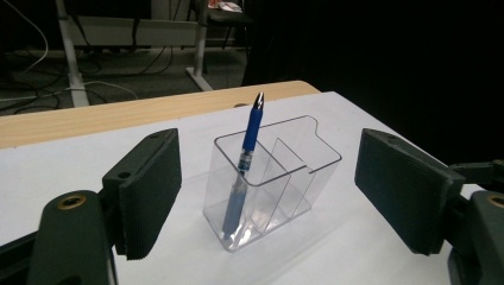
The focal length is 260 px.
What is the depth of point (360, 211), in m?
0.34
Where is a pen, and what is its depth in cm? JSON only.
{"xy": [238, 191], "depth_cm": 20.7}
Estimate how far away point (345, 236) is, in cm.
30.2
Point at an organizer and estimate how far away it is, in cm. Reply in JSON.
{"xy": [271, 206], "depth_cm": 23.6}
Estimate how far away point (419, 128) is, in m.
0.77
